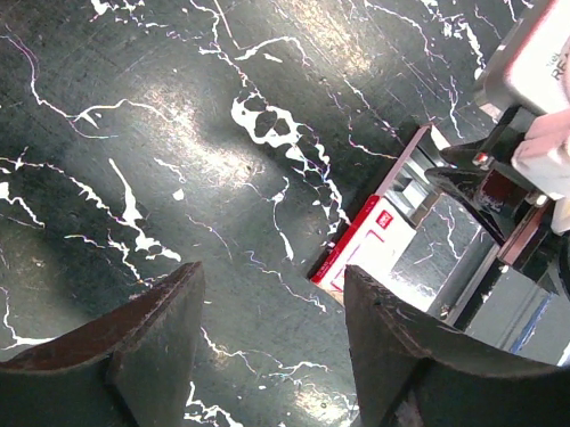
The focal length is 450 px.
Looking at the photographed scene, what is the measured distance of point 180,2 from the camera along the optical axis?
22.2cm

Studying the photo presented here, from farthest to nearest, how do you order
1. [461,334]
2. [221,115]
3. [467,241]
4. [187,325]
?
[467,241] > [221,115] > [187,325] > [461,334]

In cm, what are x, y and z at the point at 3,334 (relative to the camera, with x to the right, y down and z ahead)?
(-13.8, 5.9, 21.3)

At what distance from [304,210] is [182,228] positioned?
7.4 centimetres

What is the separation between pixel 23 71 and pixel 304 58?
0.470 ft

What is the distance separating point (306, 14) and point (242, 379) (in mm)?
219

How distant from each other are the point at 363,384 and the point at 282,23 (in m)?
0.198

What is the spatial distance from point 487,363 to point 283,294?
0.209 metres

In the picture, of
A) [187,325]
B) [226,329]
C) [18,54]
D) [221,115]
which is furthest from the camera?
[226,329]

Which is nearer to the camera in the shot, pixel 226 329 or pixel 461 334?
pixel 461 334

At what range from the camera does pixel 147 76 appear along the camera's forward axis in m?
0.221

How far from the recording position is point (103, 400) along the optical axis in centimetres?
6.7

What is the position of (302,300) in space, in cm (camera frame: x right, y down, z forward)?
(1.1, 5.4, 27.9)

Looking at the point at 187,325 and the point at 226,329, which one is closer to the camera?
the point at 187,325

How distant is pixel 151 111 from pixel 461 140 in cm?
20.9

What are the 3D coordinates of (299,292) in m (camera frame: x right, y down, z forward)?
(0.009, 0.049, 0.278)

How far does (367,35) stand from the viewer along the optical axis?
268 millimetres

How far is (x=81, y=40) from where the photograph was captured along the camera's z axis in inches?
8.12

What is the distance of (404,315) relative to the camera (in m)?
0.098

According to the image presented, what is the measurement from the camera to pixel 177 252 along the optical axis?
242 mm

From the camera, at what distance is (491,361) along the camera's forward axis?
0.070 metres

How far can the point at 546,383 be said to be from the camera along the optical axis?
0.042 m

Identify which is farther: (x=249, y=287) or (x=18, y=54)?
(x=249, y=287)
